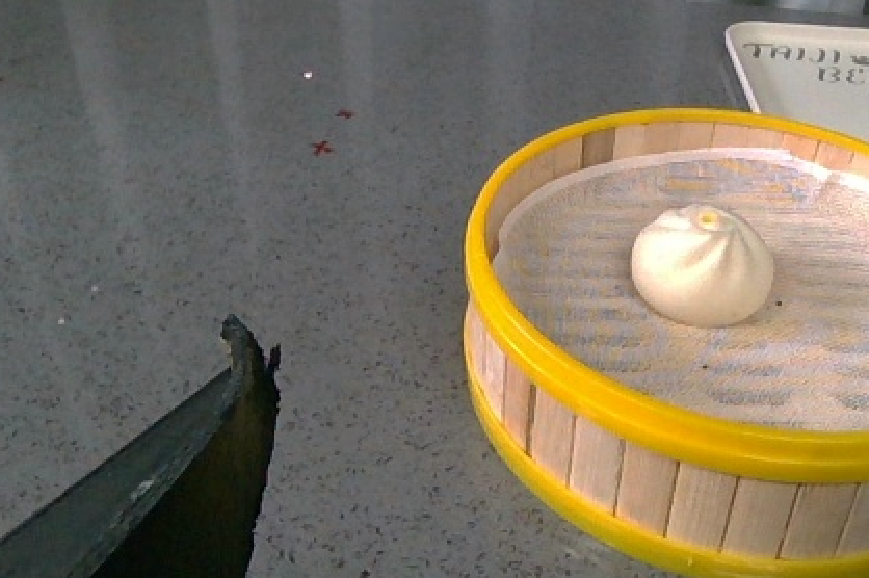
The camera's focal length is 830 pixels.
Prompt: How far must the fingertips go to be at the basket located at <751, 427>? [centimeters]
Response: 15.1 cm

